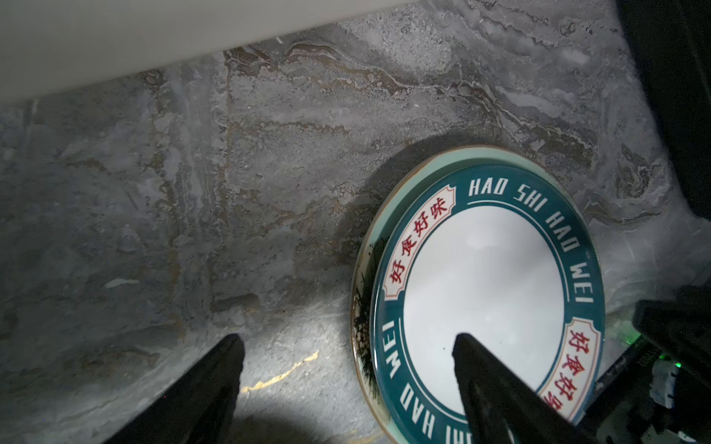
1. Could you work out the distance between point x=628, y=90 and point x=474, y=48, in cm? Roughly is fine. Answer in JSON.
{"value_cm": 18}
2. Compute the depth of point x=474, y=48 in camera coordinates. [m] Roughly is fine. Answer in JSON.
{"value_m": 0.20}
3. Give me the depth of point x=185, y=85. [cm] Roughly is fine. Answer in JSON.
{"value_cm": 15}
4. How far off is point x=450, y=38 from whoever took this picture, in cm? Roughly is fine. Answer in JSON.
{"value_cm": 20}
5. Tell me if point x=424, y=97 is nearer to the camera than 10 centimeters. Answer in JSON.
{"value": false}
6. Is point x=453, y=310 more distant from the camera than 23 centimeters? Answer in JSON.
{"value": false}
